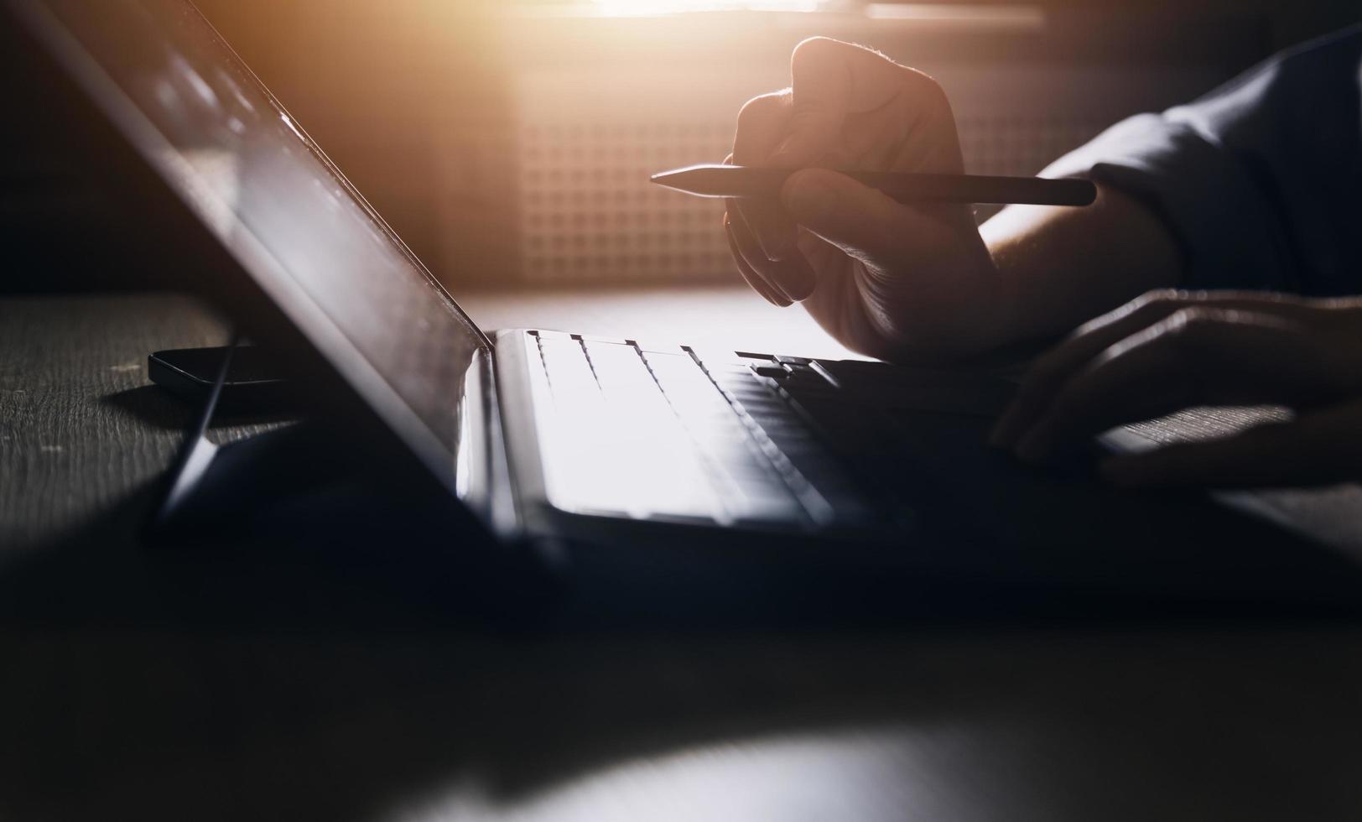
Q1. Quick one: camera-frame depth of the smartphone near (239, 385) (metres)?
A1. 0.520 m

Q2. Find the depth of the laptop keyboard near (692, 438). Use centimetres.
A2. 40.5 cm

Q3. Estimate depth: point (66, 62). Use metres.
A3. 0.336 m

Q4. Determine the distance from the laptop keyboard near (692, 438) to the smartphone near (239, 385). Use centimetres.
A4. 20.1 cm

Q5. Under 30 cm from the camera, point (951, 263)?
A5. no

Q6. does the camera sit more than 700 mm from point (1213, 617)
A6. no

